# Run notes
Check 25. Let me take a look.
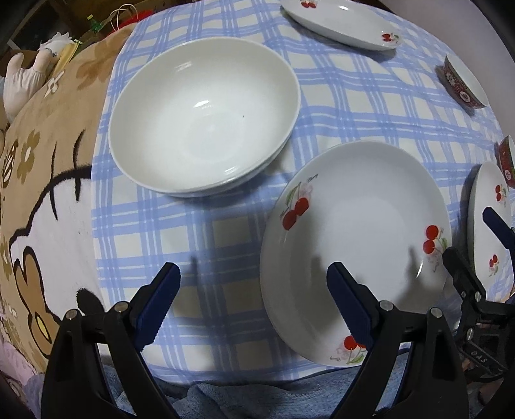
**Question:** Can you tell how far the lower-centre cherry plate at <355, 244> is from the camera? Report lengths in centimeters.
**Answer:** Roughly 15.0 cm.

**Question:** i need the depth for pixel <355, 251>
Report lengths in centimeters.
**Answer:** 14.9 cm from the camera.

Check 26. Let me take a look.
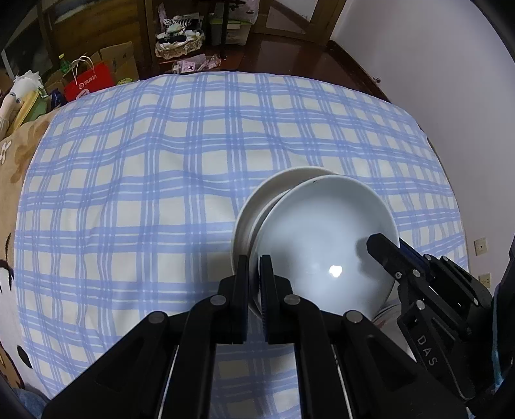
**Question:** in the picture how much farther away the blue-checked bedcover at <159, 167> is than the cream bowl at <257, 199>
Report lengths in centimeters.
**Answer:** The blue-checked bedcover at <159, 167> sits 4.4 cm further back.

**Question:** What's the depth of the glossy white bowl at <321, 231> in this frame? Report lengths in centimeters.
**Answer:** Approximately 14.8 cm.

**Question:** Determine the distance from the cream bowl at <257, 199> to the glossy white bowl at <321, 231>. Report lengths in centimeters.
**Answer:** Estimated: 5.6 cm.

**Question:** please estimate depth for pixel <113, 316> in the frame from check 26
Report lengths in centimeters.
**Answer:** I'd estimate 13.6 cm.

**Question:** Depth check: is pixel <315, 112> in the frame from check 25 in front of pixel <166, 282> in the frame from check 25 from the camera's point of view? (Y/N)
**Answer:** N.

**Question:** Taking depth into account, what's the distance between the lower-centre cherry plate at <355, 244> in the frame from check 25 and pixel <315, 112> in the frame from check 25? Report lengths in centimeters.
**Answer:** Around 11.9 cm, point to point.

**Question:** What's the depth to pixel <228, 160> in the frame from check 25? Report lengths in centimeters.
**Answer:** 15.9 cm, roughly.

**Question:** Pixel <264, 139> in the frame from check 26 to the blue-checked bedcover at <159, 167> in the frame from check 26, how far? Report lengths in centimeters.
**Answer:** Best guess: 12.7 cm.

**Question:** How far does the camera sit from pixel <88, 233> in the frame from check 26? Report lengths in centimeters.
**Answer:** The camera is 16.0 cm from pixel <88, 233> in the frame from check 26.

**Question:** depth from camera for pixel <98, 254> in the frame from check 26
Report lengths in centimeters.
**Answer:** I'd say 15.4 cm.

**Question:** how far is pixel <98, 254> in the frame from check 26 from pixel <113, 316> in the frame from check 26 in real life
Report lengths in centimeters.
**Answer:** Straight line: 6.6 cm.

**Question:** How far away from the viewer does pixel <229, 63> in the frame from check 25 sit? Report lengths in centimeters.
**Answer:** Looks like 13.4 cm.

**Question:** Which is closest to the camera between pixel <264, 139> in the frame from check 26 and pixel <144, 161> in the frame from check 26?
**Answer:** The nearer one is pixel <144, 161> in the frame from check 26.

